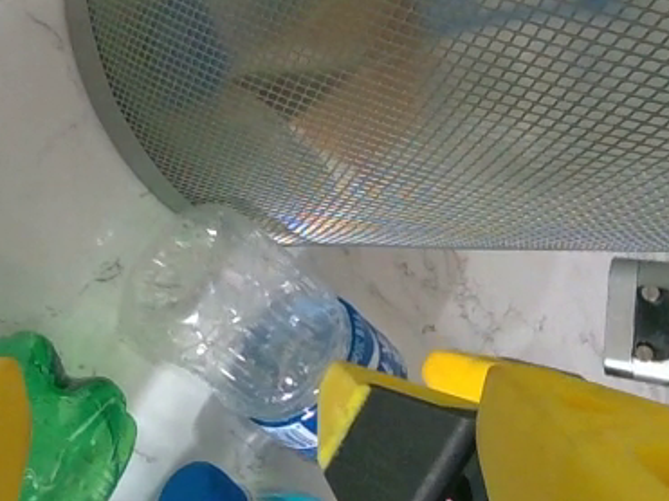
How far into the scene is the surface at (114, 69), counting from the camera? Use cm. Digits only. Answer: 25.2
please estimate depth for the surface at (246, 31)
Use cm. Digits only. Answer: 20.3
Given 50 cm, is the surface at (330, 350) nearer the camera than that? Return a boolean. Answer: true
